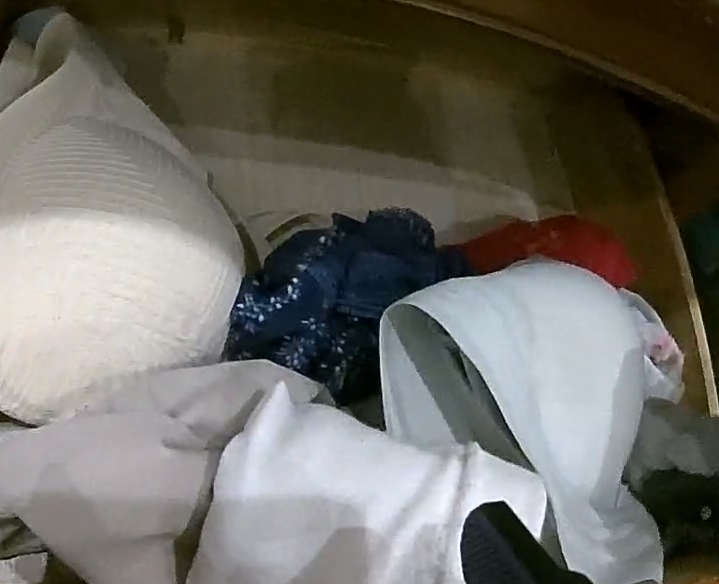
**Question:** How far is the point at (23, 253) from me, looking through this camera?
A) 42 millimeters
B) 82 millimeters
C) 303 millimeters
D) 157 millimeters
**Answer:** D) 157 millimeters

**Question:** How far is the point at (230, 101) from me, looking through this camera?
A) 549 millimeters
B) 1020 millimeters
C) 1893 millimeters
D) 296 millimeters
**Answer:** D) 296 millimeters

**Question:** How far is the point at (55, 297) from me, looking through this camera?
A) 327 millimeters
B) 161 millimeters
**Answer:** B) 161 millimeters

**Question:** How far is the point at (391, 190) from me, looking through this camera?
A) 316 millimeters
B) 470 millimeters
**Answer:** A) 316 millimeters

**Question:** How far is the point at (97, 248) from me, looking through this camera?
A) 472 millimeters
B) 171 millimeters
C) 785 millimeters
D) 284 millimeters
**Answer:** B) 171 millimeters

**Question:** How far is the point at (98, 227) from me, looking through this camera?
A) 377 millimeters
B) 172 millimeters
C) 1803 millimeters
D) 824 millimeters
**Answer:** B) 172 millimeters

**Question:** Straight-line distance, the point at (55, 297) to the point at (230, 101)?
A) 258 millimeters
B) 168 millimeters
**Answer:** B) 168 millimeters

